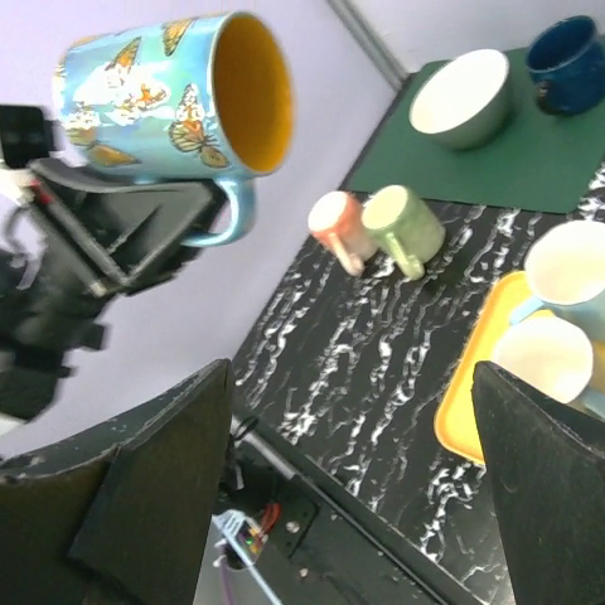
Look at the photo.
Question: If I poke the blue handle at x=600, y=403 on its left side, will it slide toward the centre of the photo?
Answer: no

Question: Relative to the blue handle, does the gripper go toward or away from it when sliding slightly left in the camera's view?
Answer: away from

